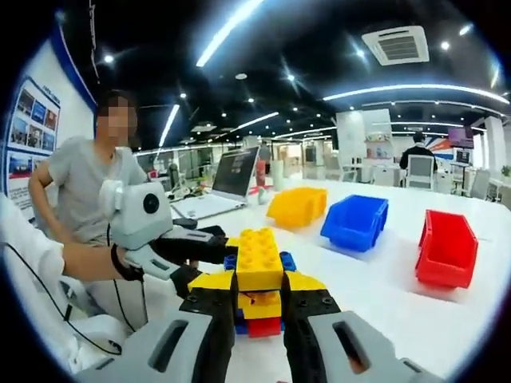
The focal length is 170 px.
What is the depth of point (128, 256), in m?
0.122
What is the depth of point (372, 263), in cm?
23.4
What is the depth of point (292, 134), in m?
4.935
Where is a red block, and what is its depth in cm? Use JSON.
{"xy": [265, 327], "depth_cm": 11.8}
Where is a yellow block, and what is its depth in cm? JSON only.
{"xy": [259, 271], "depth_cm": 10.3}
